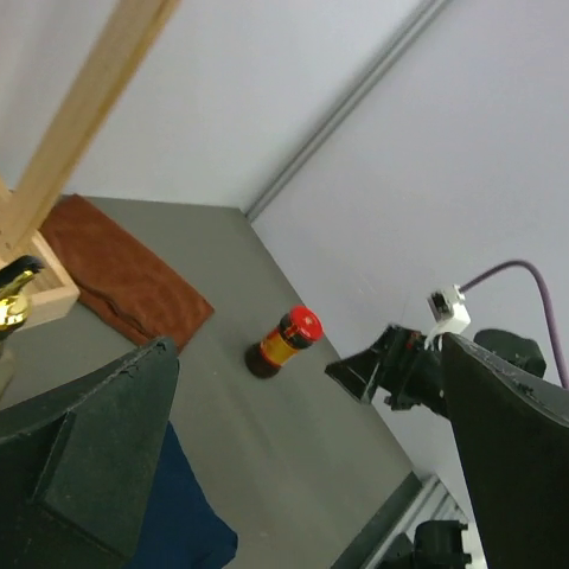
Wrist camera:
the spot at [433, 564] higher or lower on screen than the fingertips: lower
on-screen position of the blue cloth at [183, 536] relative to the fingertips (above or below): below
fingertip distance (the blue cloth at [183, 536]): 0.438 m
